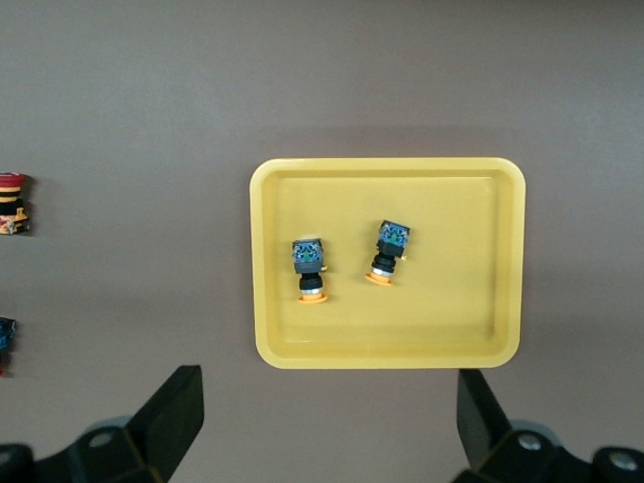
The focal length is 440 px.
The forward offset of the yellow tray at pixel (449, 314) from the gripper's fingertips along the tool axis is 40.1 cm.
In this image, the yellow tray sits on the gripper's right.
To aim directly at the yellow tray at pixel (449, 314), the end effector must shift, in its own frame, down.
